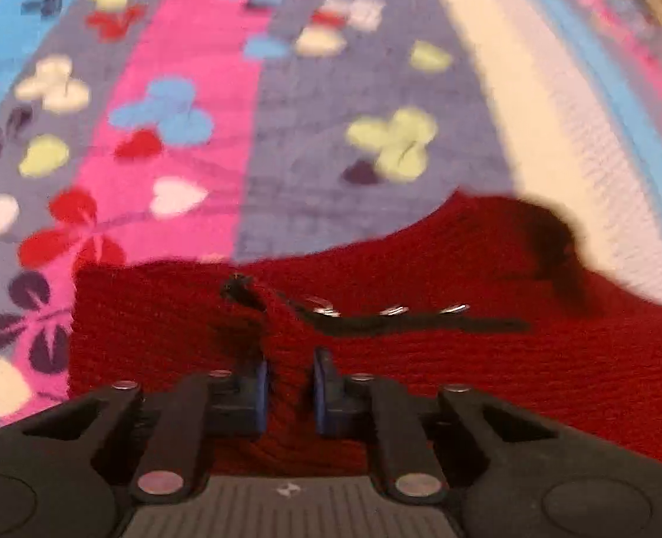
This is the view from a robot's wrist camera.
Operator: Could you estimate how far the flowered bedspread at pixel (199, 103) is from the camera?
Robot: 29.4 centimeters from the camera.
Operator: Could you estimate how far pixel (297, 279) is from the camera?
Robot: 21.8 centimeters from the camera.
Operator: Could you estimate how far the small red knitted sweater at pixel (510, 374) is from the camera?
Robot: 20.0 centimeters from the camera.
